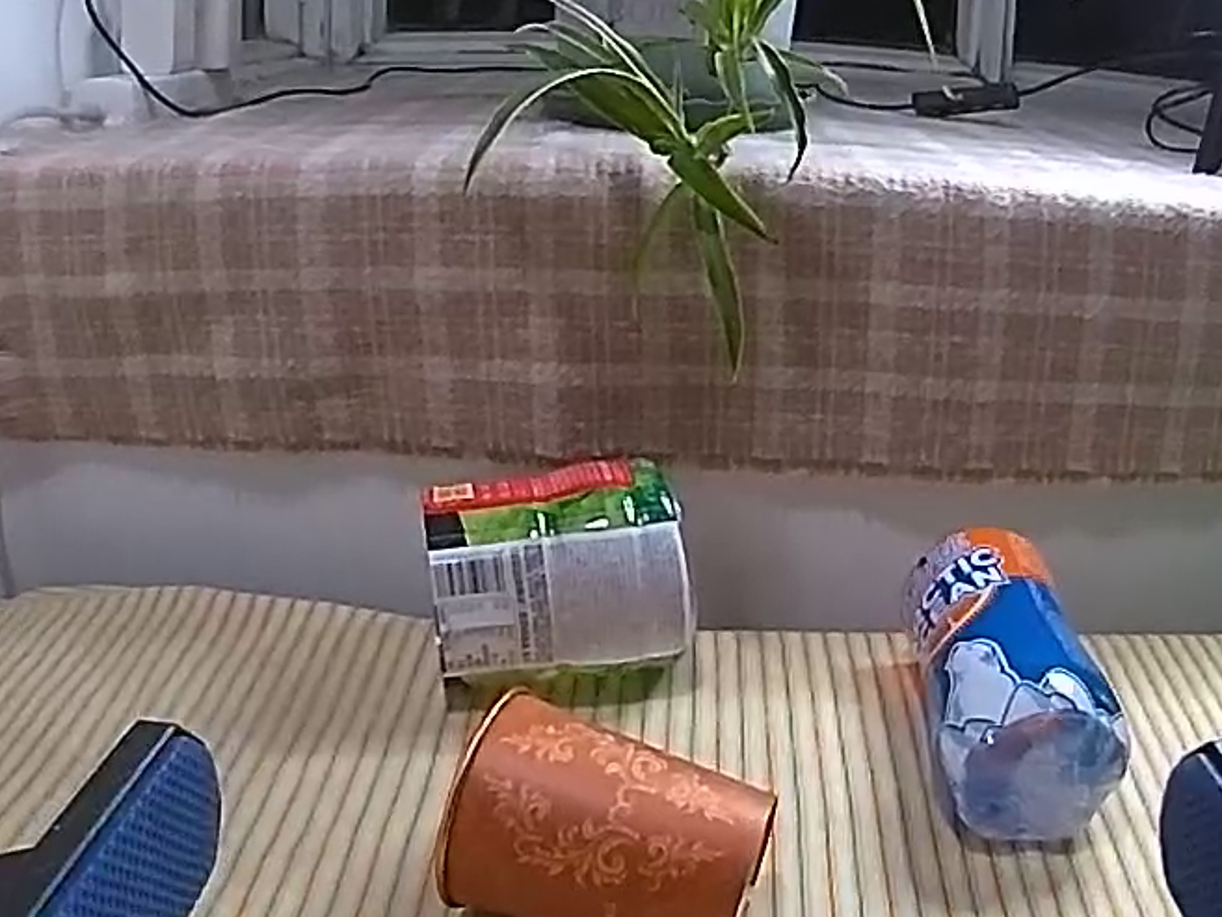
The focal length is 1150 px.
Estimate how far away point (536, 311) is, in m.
0.486
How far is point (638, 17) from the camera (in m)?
0.560
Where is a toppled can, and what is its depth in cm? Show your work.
Pixel: (562, 566)
Opposite edges: (431, 594), (685, 555)
Size in the image = sqrt((685 - 431)^2 + (594 - 555)^2) = 257 px
Real size ≈ 9.5 cm
Distance from the camera = focal length * real size / size in the image = 1150 * 9.5 / 257 = 42.5 cm
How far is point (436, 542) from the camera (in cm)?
41.3
